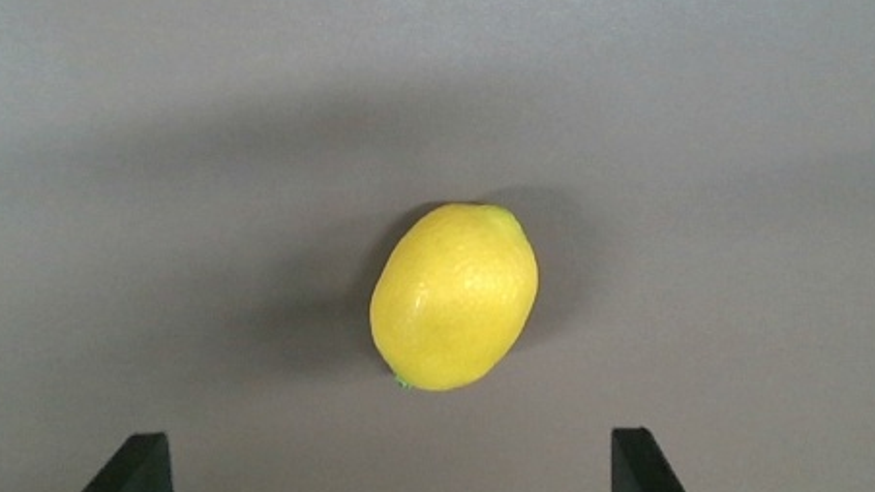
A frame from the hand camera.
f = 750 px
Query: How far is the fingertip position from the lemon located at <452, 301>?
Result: approximately 13.6 centimetres
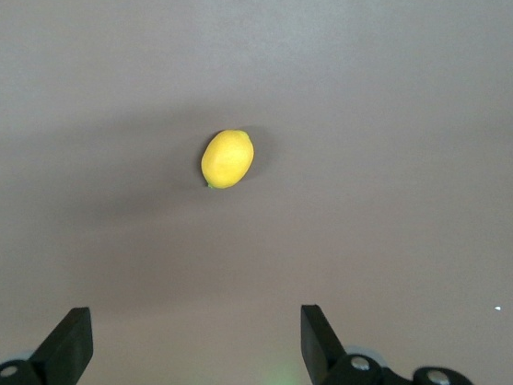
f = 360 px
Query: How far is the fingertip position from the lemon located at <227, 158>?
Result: approximately 31.8 centimetres
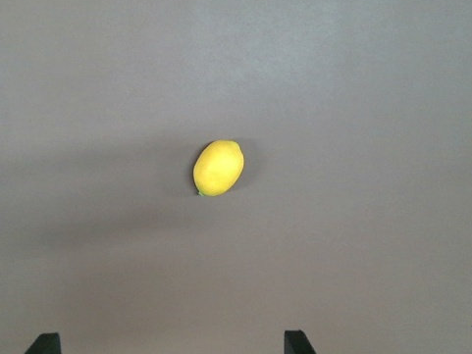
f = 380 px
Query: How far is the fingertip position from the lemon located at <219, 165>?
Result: approximately 37.7 centimetres
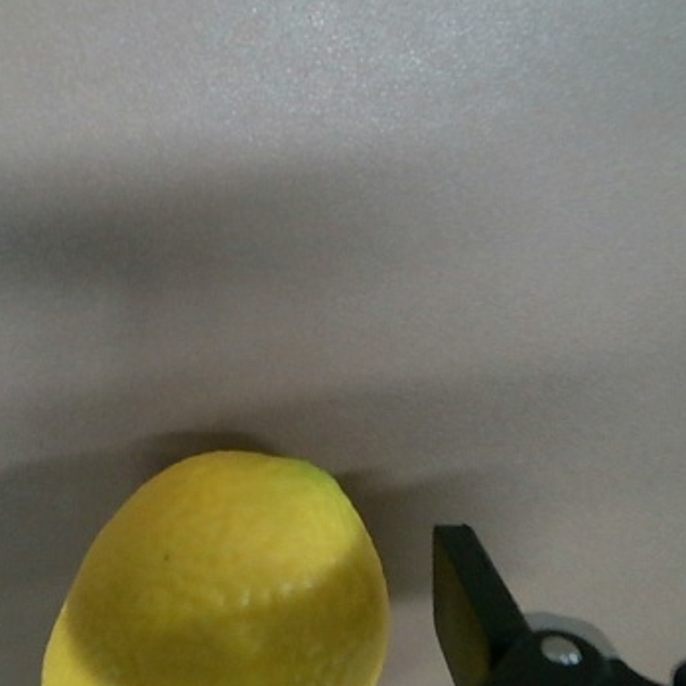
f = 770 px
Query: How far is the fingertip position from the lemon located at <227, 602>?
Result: approximately 3.0 centimetres
